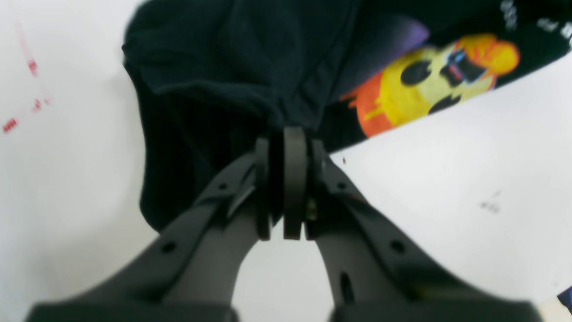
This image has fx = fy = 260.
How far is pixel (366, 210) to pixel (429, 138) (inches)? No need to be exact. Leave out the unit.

6

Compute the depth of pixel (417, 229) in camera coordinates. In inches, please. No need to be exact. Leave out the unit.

8

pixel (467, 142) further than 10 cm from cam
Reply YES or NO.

YES

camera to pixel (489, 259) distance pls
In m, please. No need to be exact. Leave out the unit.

0.20

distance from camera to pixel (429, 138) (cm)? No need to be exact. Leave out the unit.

20

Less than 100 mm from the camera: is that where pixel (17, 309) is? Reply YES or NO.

NO

